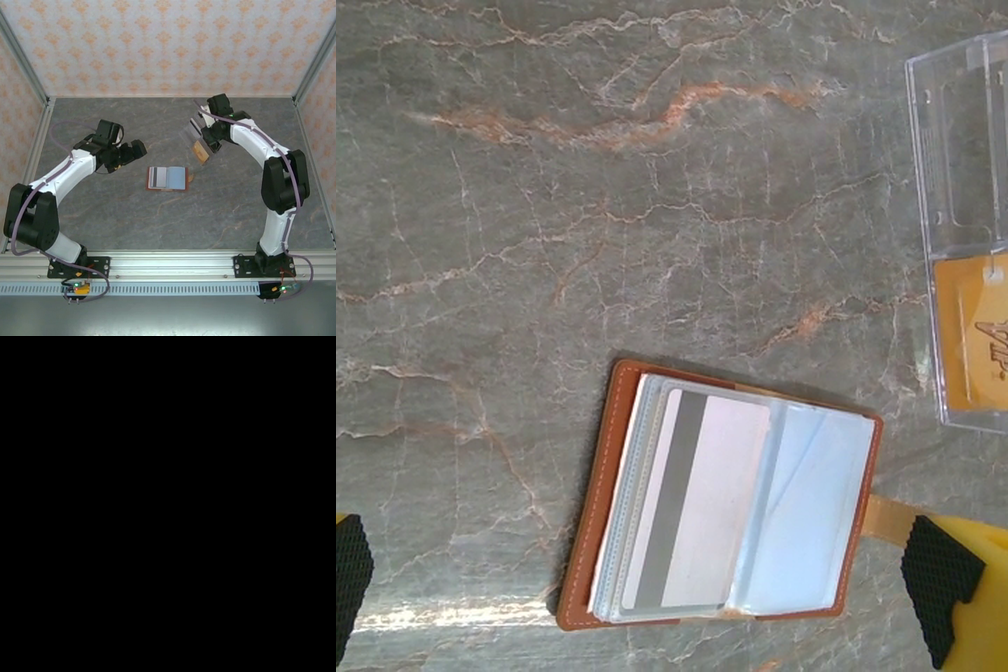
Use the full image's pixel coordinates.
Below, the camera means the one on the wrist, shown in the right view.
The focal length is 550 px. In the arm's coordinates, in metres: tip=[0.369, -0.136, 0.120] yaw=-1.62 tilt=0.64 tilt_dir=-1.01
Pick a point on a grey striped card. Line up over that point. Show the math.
Grey striped card: pixel (698, 517)
Where the gripper would land: (473, 413)
Gap right in the image ~ 0.086 m
Gap up in the image ~ -0.052 m
Image right, in the arm's axes = (cos(yaw), sin(yaw)) = (cos(-1.62), sin(-1.62)) = (-0.049, -0.999)
Image up, in the arm's axes = (-sin(yaw), cos(yaw)) = (0.999, -0.049)
Move = gap right * image right + gap up * image up = 0.086 * (-0.049, -0.999) + (-0.052) * (0.999, -0.049) = (-0.056, -0.083) m
New position = tip + move = (0.369, -0.136) + (-0.056, -0.083) = (0.313, -0.219) m
Distance to move = sqrt((-0.056)**2 + (-0.083)**2) = 0.100 m
Lined up to begin with (within 0.02 m)? 0.100 >= 0.02, so no
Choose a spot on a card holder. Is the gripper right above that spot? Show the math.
Card holder: pixel (727, 519)
Where the gripper would land: (473, 413)
Gap right in the image ~ 0.100 m
Gap up in the image ~ -0.057 m
Image right, in the arm's axes = (cos(yaw), sin(yaw)) = (cos(-1.62), sin(-1.62)) = (-0.049, -0.999)
Image up, in the arm's axes = (-sin(yaw), cos(yaw)) = (0.999, -0.049)
Move = gap right * image right + gap up * image up = 0.100 * (-0.049, -0.999) + (-0.057) * (0.999, -0.049) = (-0.062, -0.097) m
New position = tip + move = (0.369, -0.136) + (-0.062, -0.097) = (0.307, -0.233) m
Distance to move = sqrt((-0.062)**2 + (-0.097)**2) = 0.115 m
Lined up (within 0.02 m)? 0.115 >= 0.02, so no
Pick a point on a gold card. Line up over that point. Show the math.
Gold card: pixel (1007, 329)
Where the gripper would land: (473, 413)
Gap right in the image ~ 0.264 m
Gap up in the image ~ 0.016 m
Image right, in the arm's axes = (cos(yaw), sin(yaw)) = (cos(-1.62), sin(-1.62)) = (-0.049, -0.999)
Image up, in the arm's axes = (-sin(yaw), cos(yaw)) = (0.999, -0.049)
Move = gap right * image right + gap up * image up = 0.264 * (-0.049, -0.999) + 0.016 * (0.999, -0.049) = (0.003, -0.265) m
New position = tip + move = (0.369, -0.136) + (0.003, -0.265) = (0.372, -0.401) m
Distance to move = sqrt(0.003**2 + (-0.265)**2) = 0.265 m
Lined up to begin with (within 0.02 m)? 0.265 >= 0.02, so no
